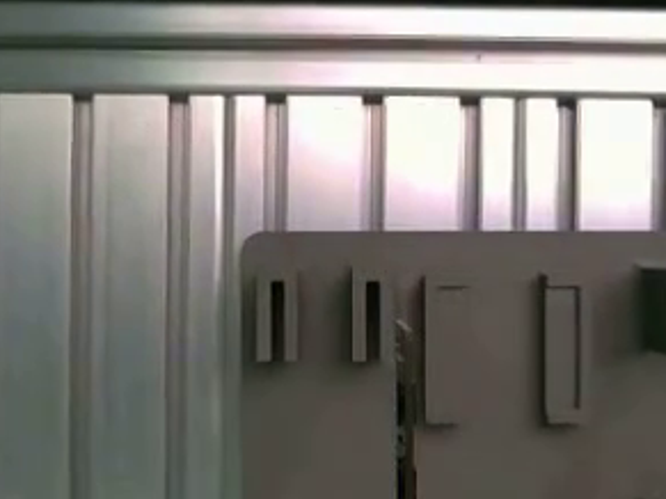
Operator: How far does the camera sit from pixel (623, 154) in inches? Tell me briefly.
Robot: Approximately 14.5in.
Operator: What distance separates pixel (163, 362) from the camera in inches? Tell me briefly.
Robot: 14.6in.
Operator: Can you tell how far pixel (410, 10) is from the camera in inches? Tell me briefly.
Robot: Looks like 14.5in.
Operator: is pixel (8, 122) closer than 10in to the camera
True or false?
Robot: false
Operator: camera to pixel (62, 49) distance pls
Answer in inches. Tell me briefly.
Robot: Its depth is about 14.7in.
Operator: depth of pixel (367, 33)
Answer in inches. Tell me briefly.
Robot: Approximately 14.5in.
